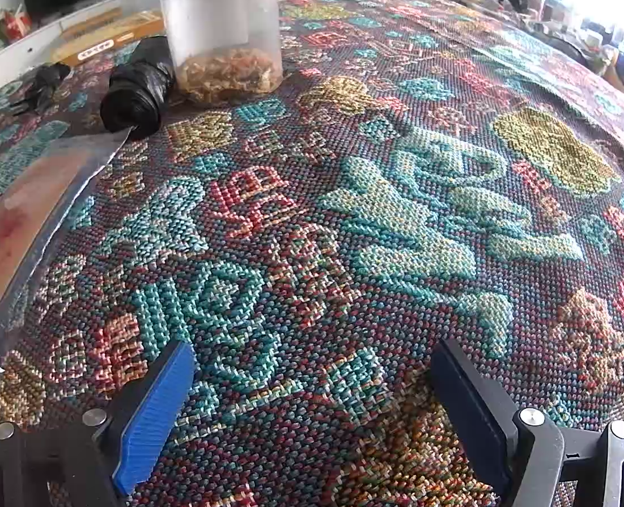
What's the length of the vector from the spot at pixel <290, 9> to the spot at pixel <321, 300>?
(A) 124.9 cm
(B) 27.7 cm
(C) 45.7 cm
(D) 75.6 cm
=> (C)
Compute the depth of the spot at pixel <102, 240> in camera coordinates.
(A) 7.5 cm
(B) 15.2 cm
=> (B)
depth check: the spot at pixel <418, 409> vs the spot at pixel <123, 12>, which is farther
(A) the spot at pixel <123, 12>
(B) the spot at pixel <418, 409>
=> (A)
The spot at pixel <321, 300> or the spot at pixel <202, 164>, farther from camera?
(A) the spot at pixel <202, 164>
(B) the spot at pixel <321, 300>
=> (A)
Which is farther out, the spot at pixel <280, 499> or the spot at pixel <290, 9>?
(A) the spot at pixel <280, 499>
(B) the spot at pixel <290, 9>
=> (B)
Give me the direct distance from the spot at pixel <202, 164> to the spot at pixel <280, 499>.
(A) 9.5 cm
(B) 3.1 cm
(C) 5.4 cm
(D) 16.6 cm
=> (D)
